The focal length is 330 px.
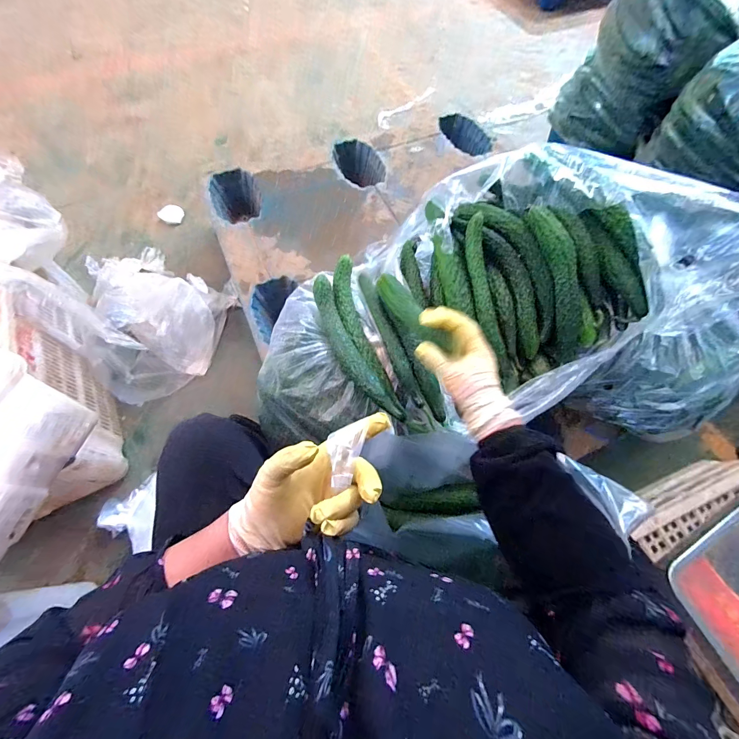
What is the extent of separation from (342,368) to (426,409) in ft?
0.495

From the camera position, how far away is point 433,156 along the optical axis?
1105 millimetres

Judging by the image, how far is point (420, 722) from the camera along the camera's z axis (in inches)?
6.51

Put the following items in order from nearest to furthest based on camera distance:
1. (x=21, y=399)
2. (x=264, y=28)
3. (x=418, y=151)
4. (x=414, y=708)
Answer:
(x=414, y=708) < (x=21, y=399) < (x=418, y=151) < (x=264, y=28)

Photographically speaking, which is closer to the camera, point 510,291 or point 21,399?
point 21,399

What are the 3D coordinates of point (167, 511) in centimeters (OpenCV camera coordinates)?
(-25.3, 17.8, 41.4)

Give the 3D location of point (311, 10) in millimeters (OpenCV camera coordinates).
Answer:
(-318, -1981, 1825)

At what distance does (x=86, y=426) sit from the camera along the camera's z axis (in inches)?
18.87

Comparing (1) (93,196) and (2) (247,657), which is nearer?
(2) (247,657)

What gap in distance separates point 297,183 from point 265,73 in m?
0.911

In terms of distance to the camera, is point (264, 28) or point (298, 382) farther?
point (264, 28)

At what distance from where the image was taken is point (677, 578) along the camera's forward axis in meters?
0.542

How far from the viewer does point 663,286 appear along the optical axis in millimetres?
507

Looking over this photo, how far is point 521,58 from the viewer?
170.1 cm

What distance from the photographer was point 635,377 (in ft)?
2.037

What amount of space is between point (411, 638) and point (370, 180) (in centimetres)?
130.6

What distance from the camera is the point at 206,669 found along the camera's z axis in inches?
7.07

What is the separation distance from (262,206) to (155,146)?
652 mm

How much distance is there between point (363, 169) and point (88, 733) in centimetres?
137.0

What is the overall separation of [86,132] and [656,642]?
6.386 ft

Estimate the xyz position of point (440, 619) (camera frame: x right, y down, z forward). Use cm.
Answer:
(4.6, 16.1, 21.3)

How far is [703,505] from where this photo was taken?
2.234ft

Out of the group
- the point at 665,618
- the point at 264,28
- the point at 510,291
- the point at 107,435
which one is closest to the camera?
the point at 665,618
